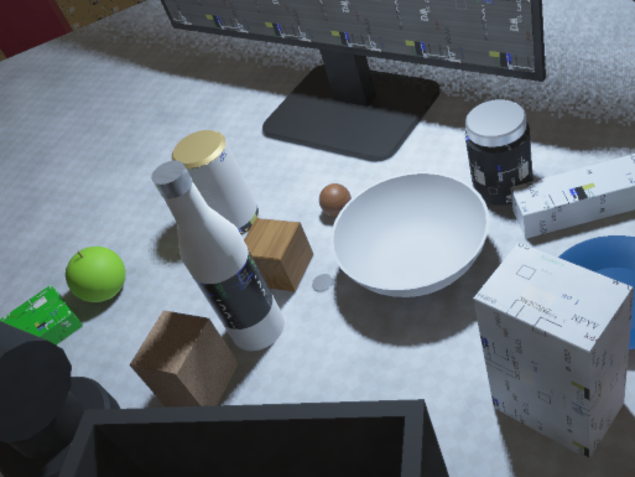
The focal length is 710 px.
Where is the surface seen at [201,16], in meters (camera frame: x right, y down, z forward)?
(-0.164, -0.315, 1.036)

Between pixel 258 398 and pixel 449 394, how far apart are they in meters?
0.195

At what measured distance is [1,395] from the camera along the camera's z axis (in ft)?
2.005

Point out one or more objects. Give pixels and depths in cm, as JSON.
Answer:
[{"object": "can", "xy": [218, 176], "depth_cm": 82.8}, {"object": "block", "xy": [280, 252], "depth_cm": 77.0}, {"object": "box", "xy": [556, 346], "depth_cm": 48.8}]

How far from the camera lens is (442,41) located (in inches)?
32.07

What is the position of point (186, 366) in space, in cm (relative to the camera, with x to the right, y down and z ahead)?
(-12.2, 12.0, 67.4)

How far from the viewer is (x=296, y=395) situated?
0.707 m

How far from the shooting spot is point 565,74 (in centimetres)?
93.3

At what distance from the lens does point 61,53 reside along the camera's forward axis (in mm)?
1372

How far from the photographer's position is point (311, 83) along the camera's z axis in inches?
41.86

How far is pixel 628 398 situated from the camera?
605mm

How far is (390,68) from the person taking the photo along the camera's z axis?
1052 mm

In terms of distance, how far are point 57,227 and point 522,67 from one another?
0.651 metres
